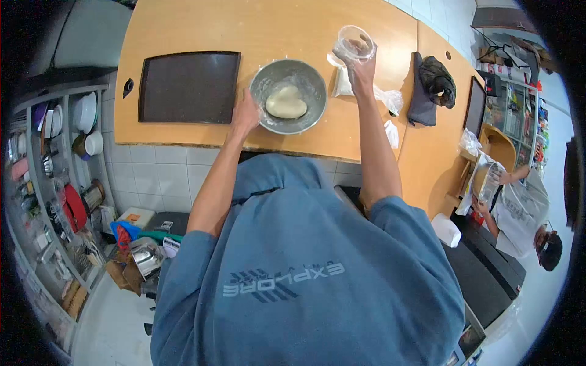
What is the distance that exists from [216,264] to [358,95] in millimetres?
428

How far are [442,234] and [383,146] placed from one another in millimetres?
901

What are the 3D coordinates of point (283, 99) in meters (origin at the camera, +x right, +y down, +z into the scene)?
(-0.030, -0.252, 0.517)

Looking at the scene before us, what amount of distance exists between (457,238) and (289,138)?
1092mm

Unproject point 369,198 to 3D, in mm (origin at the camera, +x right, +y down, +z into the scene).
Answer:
(151, 29, 351)

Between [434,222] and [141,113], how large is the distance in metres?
1.468

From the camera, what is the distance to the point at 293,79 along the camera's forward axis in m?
0.518

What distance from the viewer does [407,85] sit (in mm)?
553

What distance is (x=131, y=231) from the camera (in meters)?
0.963

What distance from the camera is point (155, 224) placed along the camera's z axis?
120.4 centimetres

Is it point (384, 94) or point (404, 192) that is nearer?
point (384, 94)

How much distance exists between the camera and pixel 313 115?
54.4cm

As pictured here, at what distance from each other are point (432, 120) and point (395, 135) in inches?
9.08

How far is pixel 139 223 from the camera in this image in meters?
1.098

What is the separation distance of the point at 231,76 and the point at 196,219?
432 mm

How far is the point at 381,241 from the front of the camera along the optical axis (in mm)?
241

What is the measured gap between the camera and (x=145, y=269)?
784mm

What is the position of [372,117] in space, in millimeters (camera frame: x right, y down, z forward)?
(169, -142, 355)

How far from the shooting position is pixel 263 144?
608 millimetres
